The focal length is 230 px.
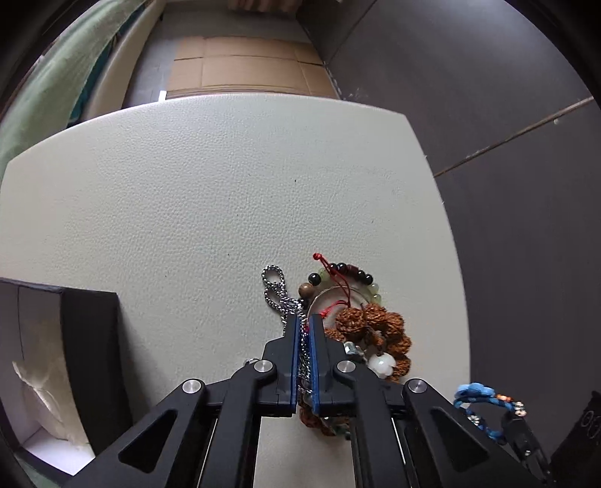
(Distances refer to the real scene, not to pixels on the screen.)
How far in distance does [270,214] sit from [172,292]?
0.07 m

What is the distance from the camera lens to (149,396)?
0.317 ft

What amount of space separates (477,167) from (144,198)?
61.7 cm

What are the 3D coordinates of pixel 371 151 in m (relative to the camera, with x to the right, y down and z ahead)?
(0.060, -0.095, 0.179)

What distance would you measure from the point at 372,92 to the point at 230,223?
0.81 m

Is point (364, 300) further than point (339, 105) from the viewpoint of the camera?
No

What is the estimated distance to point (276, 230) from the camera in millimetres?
141

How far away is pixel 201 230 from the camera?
0.12 meters

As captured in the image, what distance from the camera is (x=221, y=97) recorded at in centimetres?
13.9

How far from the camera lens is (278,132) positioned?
0.15 metres

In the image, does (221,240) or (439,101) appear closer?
(221,240)

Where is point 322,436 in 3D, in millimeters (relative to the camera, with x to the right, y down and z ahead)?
(14, 124, 128)

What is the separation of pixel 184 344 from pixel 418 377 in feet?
0.60

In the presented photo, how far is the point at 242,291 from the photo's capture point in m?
0.13

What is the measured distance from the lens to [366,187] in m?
0.17

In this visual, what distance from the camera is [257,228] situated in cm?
13.7

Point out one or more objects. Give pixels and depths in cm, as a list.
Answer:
- white tabletop [210,195]: 12.9 cm

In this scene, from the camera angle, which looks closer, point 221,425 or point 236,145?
point 221,425
